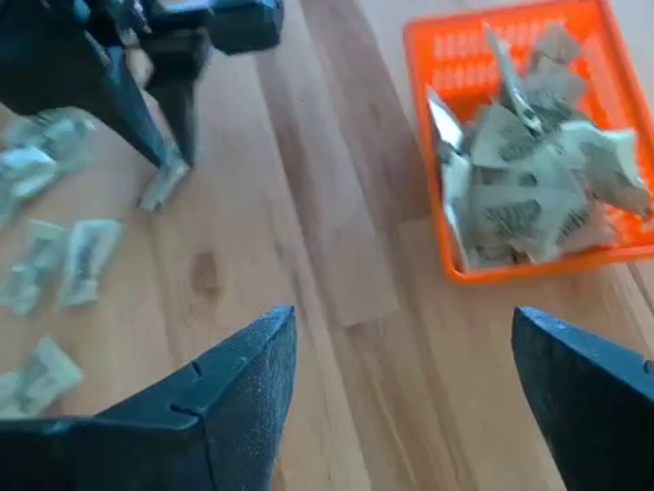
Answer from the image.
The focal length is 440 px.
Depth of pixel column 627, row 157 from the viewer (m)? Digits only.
0.186
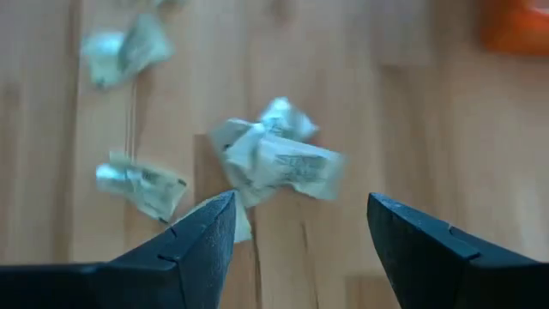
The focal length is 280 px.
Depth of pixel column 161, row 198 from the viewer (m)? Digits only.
0.193
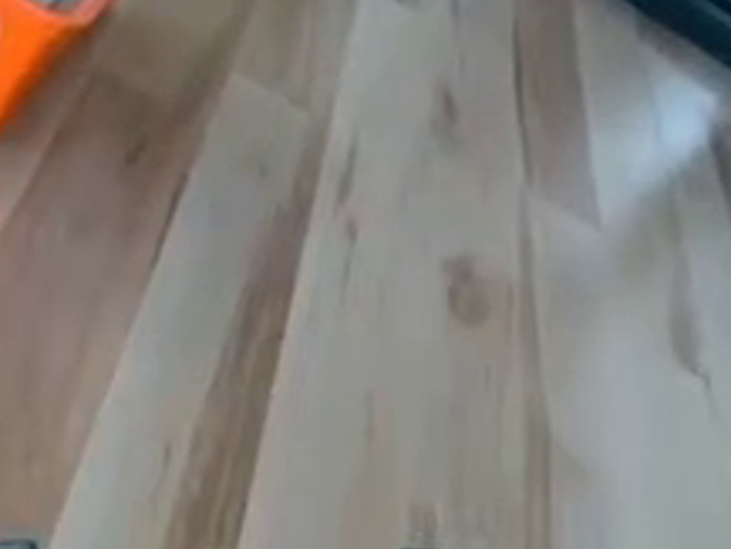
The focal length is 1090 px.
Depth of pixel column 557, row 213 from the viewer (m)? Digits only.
0.491
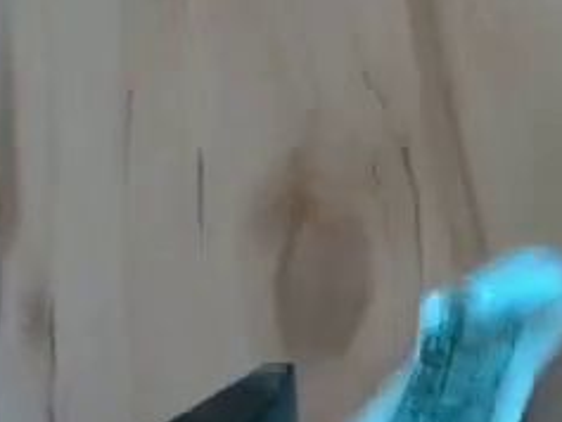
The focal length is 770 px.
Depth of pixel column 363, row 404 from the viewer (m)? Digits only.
0.132
